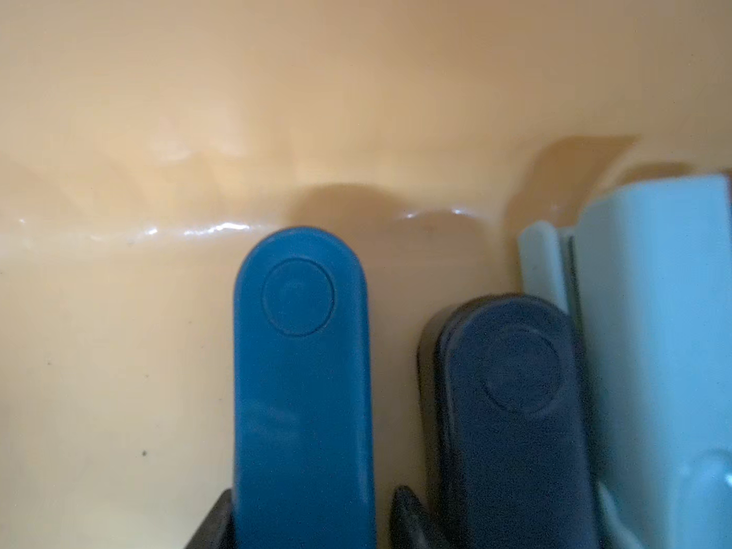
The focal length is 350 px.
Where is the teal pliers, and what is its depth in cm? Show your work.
Location: (302, 404)
Opposite edges: (235, 425), (371, 425)
Span in pixels = 371 − 235 = 136 px
Real span ≈ 2.9 cm
Distance from the camera = focal length × real span ÷ span in pixels = 350 × 2.9 ÷ 136 = 7.5 cm
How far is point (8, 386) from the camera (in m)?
0.103
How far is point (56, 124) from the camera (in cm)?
9.6
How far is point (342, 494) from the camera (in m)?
0.072
